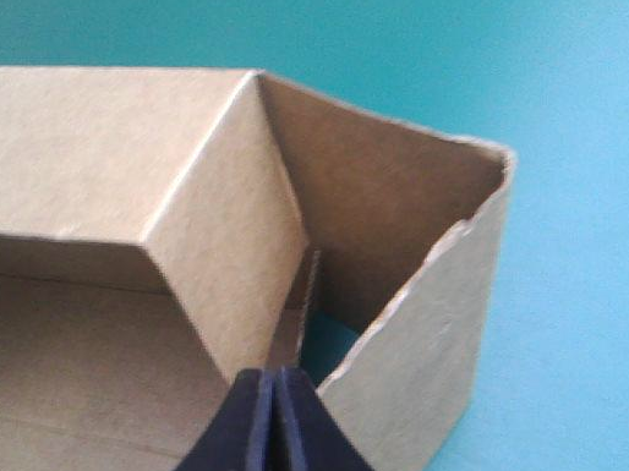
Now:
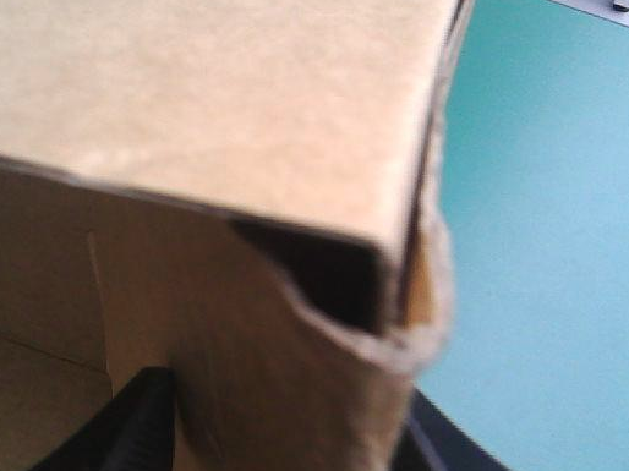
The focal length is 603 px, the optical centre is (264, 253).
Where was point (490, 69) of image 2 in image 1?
[402, 5]
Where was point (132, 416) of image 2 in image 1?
on the gripper
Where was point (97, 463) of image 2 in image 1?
on the gripper
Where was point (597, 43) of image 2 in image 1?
out of view
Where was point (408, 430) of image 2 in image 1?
on the gripper
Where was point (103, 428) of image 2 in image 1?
on the gripper
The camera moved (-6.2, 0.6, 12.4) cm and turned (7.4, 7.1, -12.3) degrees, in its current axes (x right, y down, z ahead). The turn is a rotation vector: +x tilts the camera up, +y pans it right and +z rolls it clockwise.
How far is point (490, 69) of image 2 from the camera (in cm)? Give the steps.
Match in image 1: (402, 5)
Lens distortion: small
With the camera's turn undone = (402, 5) rotated by (-7.4, -7.1, 12.3) degrees = (360, 121)
Disparity in x = 360 − 490 = -130 px
Pixels from centre = 360 − 264 = 96 px
Depth = (focal length × move right − pixels from centre × move ahead) ÷ disparity = (603 × (-6.2) − 96 × 12.4) ÷ (-130) = (-3738.6 − 1190.4) ÷ (-130) = -4929 ÷ (-130) = 37.9 cm
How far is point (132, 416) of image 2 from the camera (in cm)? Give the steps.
Match in image 1: it moves with the camera, so can't triangulate
Estimated depth ≈ 9.6 cm
